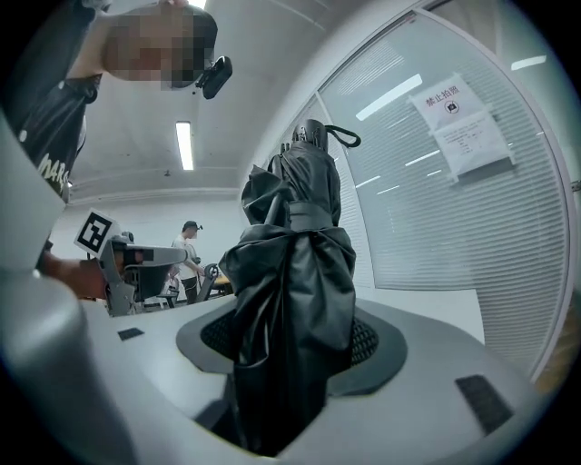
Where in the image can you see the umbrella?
[295,273]

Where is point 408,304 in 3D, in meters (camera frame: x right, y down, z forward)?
(0.499, 0.325, 0.441)

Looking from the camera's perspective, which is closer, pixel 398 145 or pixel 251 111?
pixel 398 145

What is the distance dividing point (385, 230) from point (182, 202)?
4136 millimetres

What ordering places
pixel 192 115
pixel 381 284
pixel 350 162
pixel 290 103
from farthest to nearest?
pixel 192 115 → pixel 290 103 → pixel 350 162 → pixel 381 284

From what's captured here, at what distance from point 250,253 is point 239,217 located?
12.496 ft

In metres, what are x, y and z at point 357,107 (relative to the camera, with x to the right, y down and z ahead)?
(0.417, -0.775, 0.656)

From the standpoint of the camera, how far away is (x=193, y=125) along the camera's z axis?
1939 millimetres

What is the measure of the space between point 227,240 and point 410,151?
3.688 m

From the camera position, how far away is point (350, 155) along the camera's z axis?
0.775 metres

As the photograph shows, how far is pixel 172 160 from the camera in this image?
2.301 m

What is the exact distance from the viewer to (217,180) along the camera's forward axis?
3298 millimetres

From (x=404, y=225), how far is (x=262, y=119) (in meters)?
2.373

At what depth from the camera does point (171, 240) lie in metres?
2.694

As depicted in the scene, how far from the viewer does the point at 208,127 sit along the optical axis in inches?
82.44

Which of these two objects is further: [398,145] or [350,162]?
[350,162]

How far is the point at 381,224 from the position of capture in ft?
2.204

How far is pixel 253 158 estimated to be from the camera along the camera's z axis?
224.7cm
